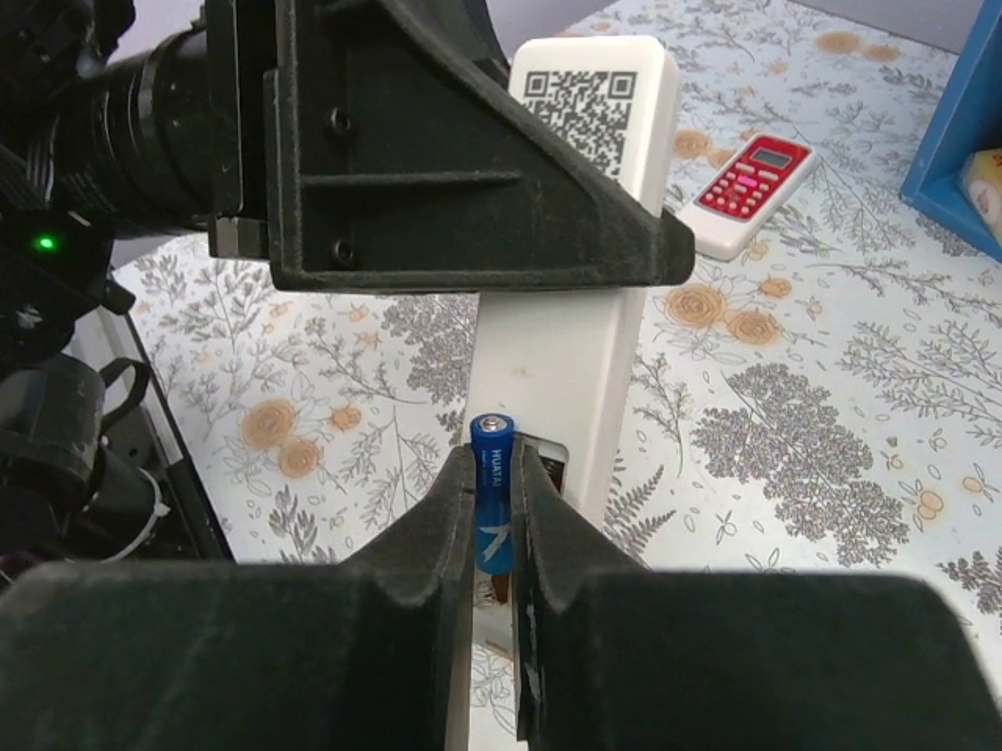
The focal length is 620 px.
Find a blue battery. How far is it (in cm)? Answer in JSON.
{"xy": [492, 431], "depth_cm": 14.0}
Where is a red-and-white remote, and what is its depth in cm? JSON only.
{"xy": [771, 165], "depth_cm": 46.3}
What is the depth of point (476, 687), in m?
0.30
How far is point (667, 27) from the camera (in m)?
0.64
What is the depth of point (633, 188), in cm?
12.7
